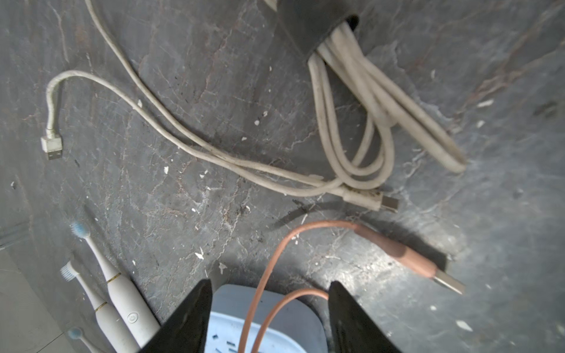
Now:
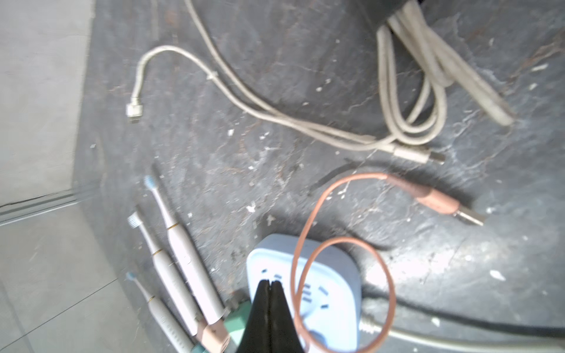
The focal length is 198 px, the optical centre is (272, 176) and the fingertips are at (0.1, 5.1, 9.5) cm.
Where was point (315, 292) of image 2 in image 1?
out of view
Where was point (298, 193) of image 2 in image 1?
[249, 239]
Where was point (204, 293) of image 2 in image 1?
out of view
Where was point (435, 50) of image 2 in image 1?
[372, 88]
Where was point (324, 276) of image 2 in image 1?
[280, 344]
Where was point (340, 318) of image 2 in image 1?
out of view
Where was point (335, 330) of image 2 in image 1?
out of view
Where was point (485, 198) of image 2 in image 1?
[444, 244]
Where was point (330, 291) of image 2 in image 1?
out of view
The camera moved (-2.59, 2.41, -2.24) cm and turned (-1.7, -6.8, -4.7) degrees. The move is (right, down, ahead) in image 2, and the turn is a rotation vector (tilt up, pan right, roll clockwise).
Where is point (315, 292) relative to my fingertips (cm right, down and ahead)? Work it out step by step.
Same point in image 1: out of view, so can't triangulate
Estimated depth ≈ 14.9 cm
Right of the camera ≈ 3.3 cm
Down from the camera ≈ 8.1 cm
Offset = (right, down, depth) − fingertips = (3.3, 8.1, 14.9) − (0.1, 5.1, 9.5) = (3.2, 3.0, 5.4) cm
Is that point where the fingertips would close? no
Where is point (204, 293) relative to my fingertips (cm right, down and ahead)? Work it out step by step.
Same point in image 1: out of view, so can't triangulate
Estimated depth ≈ 26.5 cm
Right of the camera ≈ -9.1 cm
Down from the camera ≈ 14.6 cm
Offset = (right, down, depth) − fingertips = (-9.1, 14.6, 26.5) − (0.1, 5.1, 9.5) = (-9.2, 9.5, 17.0) cm
Is that point where the fingertips would close? no
